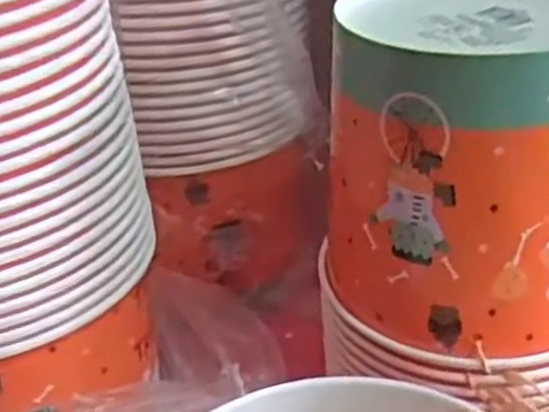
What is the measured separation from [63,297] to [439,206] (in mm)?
191

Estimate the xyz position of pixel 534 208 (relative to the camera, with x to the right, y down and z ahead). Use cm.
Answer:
(10.3, 0.1, 31.3)

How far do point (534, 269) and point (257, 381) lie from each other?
18.1 cm

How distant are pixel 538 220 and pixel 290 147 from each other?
22.1 cm

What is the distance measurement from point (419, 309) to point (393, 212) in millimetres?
45

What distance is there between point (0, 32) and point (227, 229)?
202mm

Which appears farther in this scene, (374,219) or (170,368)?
(170,368)

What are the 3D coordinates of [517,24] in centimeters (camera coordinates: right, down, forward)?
(10.5, -7.9, 34.6)

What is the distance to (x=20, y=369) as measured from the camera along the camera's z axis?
0.383m

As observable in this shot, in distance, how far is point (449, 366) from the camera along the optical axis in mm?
345

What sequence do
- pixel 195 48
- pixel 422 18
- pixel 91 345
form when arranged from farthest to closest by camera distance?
pixel 195 48 → pixel 91 345 → pixel 422 18

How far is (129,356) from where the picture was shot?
0.428 meters

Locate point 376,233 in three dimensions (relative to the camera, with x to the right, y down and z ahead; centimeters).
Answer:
(4.4, 1.2, 34.6)

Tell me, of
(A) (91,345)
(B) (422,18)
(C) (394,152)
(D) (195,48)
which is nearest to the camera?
(C) (394,152)

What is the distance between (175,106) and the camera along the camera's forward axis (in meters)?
0.468

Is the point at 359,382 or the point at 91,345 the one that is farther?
the point at 91,345

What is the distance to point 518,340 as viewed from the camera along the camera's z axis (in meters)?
0.336

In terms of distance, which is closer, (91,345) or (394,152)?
(394,152)

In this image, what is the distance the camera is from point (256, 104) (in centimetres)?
48.0

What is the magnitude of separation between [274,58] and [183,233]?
0.132 m

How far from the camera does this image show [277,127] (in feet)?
1.625

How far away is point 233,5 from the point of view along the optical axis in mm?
444

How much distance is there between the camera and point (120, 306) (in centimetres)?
41.4
